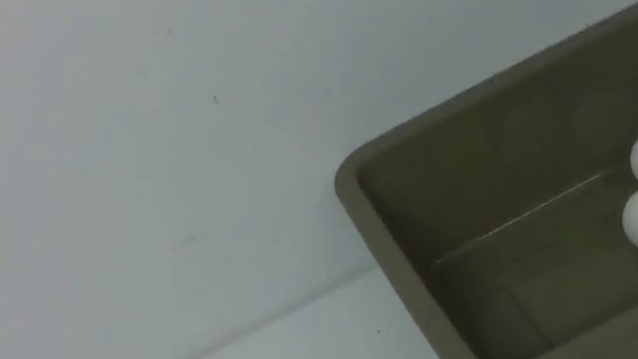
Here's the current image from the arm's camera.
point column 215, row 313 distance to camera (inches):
25.3
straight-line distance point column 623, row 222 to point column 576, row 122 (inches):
3.0
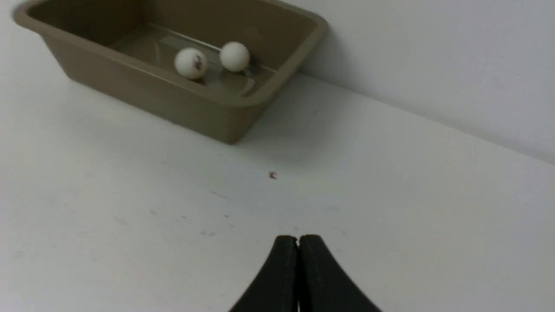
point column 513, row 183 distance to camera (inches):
19.3
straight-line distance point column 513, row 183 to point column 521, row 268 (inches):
4.9
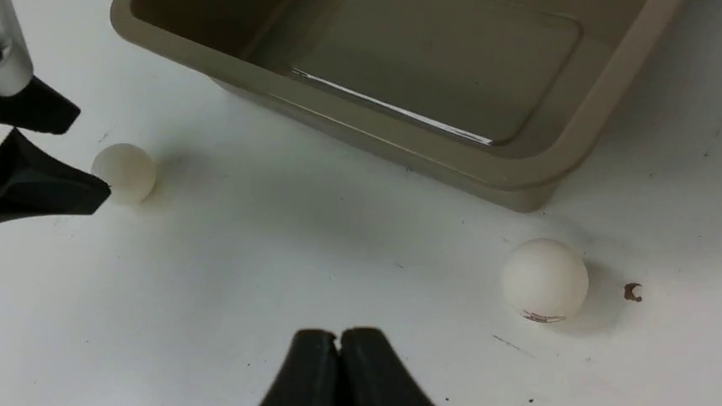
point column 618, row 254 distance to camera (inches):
15.7
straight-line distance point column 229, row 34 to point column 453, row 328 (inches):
10.4
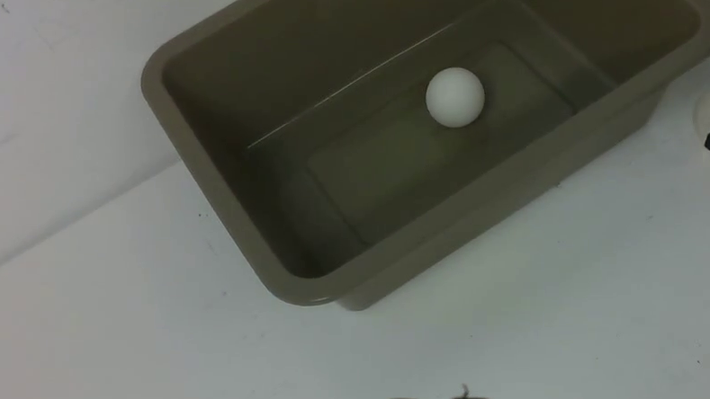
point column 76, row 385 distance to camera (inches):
20.4
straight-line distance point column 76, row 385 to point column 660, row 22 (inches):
16.8
